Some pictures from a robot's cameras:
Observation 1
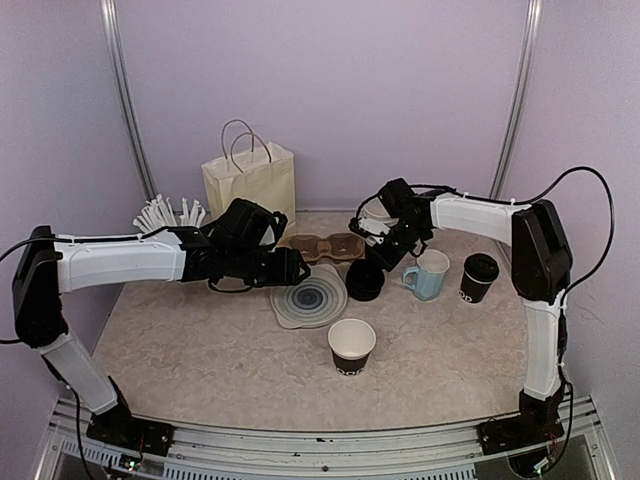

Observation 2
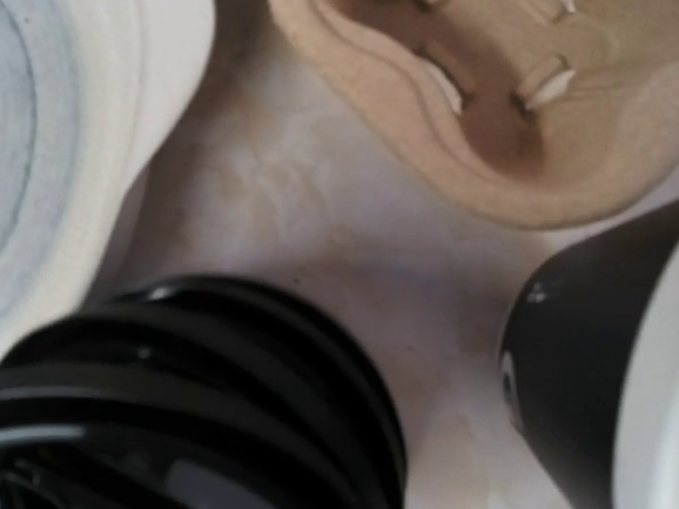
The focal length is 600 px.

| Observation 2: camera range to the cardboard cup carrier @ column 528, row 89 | 6.2 inches. |
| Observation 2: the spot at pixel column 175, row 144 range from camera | 6.3 inches. |
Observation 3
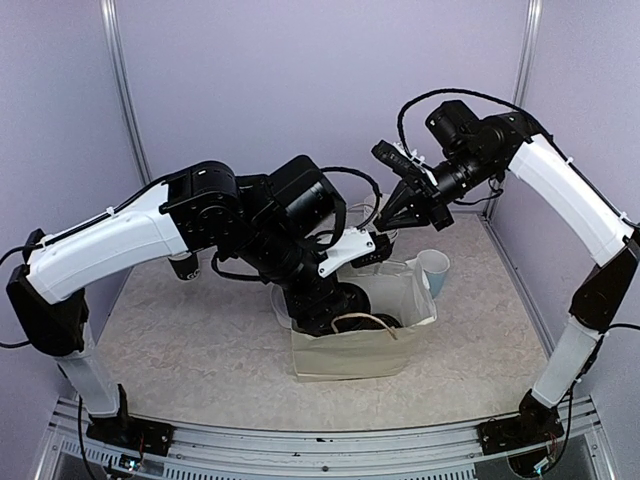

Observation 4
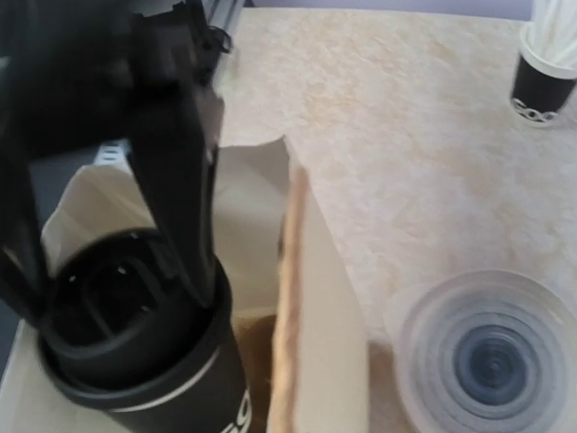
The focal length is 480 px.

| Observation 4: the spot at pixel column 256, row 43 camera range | 27.0 inches. |
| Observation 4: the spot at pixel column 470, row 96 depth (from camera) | 23.4 inches. |
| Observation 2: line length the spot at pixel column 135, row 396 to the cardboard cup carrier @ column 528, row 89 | 5.2 inches. |
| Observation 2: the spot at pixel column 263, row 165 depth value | 6.3 inches. |
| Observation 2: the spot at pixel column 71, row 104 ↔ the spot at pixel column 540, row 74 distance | 5.0 inches. |
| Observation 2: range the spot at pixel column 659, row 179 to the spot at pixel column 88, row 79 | 5.5 inches. |
